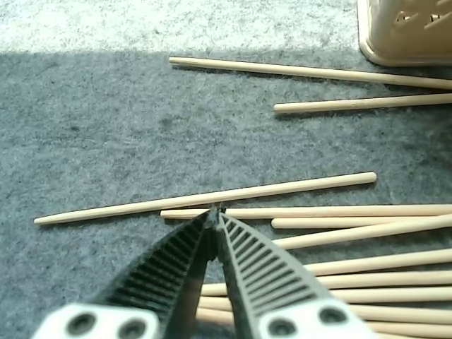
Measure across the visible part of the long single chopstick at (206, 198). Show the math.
Actual size ≈ 19.2 cm
Edge pixels: (34, 221), (375, 176)
Size in the image = √((375 - 34)² + (221 - 176)²) = 344 px
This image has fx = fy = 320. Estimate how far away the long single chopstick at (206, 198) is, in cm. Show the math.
Depth = focal length · actual size / size in the image = 320 · 19.2 / 344 = 17.9 cm
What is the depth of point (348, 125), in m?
0.186
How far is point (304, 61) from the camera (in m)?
0.209
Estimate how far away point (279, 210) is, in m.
0.167
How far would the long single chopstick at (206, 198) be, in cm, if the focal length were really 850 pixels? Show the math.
Depth = focal length · actual size / size in the image = 850 · 19.2 / 344 = 47.4 cm
